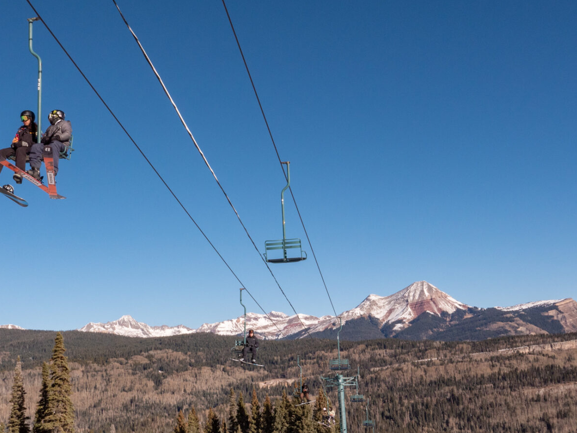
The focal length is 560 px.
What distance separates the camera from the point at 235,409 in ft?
258

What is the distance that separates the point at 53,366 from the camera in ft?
155

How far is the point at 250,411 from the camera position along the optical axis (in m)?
75.1

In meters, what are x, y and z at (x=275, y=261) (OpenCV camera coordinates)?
(-0.50, 1.61, 19.66)

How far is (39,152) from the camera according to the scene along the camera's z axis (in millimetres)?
10391

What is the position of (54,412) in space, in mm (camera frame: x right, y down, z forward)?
(-20081, 16835, 46289)

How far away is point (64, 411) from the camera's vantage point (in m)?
46.6

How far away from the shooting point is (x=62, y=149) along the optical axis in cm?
1102

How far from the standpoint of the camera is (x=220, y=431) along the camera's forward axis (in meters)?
75.9

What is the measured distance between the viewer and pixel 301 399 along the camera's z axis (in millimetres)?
56106

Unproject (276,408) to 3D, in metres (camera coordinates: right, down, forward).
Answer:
(-1.67, 23.70, 68.83)

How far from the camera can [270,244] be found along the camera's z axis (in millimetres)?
19881
